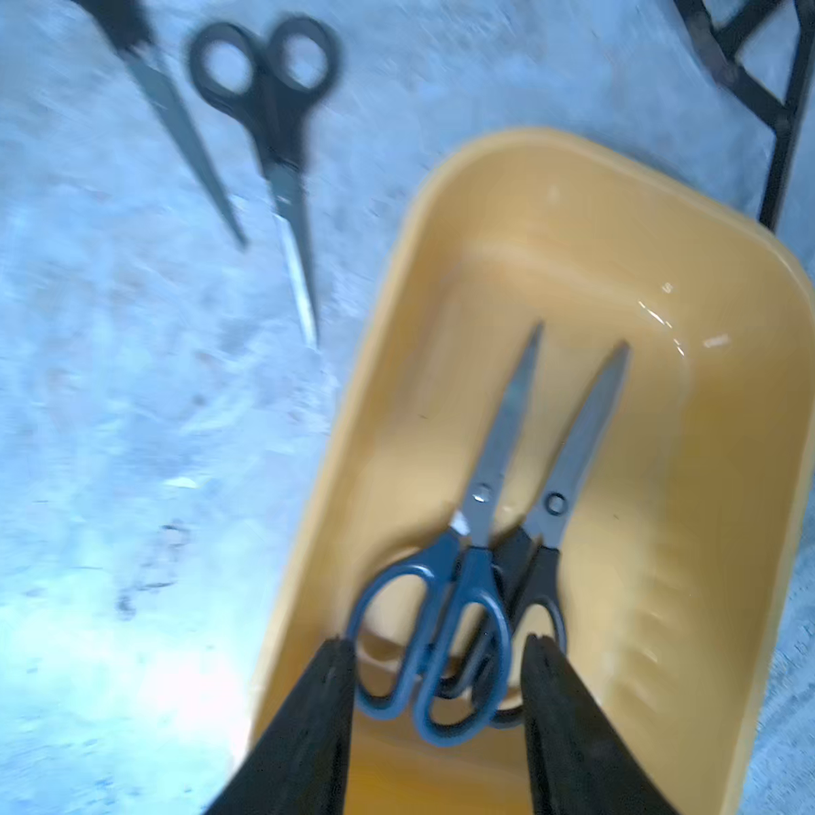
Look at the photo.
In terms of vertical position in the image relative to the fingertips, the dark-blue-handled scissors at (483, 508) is further up.
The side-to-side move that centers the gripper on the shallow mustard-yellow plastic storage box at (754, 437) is 5.0 inches to the right.
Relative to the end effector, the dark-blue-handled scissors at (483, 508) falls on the right.
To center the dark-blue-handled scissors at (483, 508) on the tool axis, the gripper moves 0.9 inches to the right and 1.6 inches down.
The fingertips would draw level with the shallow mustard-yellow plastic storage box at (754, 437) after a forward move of 3.7 inches.
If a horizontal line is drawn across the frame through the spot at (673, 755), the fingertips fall above it.
